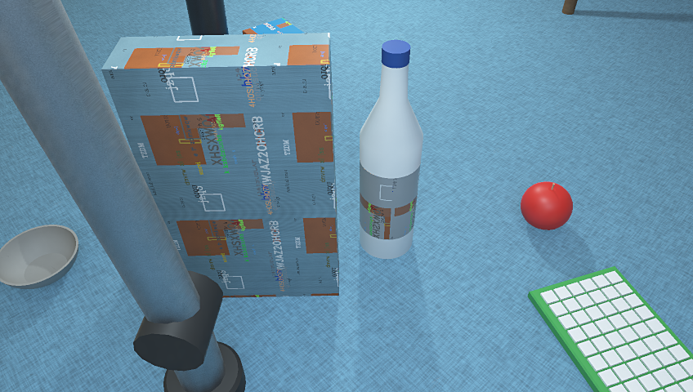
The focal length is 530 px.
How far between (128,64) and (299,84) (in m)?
0.149

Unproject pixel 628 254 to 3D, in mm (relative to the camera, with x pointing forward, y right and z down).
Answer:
(737, 391, 81)

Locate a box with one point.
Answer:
(237,153)

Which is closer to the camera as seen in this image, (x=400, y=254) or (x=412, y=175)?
(x=412, y=175)

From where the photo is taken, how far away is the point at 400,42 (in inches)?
22.17

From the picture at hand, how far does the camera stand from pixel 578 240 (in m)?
0.757

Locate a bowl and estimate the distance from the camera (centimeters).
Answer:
[38, 256], 74.5 centimeters

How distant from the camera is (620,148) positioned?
0.906 meters

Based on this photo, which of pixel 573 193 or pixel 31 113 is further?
pixel 573 193

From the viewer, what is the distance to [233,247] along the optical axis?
62.5 cm

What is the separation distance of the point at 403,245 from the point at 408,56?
10.79 inches

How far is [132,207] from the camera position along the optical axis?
0.384m

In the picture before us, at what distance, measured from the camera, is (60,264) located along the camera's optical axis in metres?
0.735

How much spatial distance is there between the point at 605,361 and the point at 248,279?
1.410ft

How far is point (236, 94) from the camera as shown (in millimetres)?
481

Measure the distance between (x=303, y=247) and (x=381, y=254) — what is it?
0.145 meters

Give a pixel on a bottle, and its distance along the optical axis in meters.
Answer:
[390, 161], 0.616 meters

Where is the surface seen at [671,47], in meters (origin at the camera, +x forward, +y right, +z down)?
(1.151, 0.702, -0.321)

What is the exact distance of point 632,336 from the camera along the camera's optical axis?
625mm

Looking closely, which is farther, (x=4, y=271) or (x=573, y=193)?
(x=573, y=193)
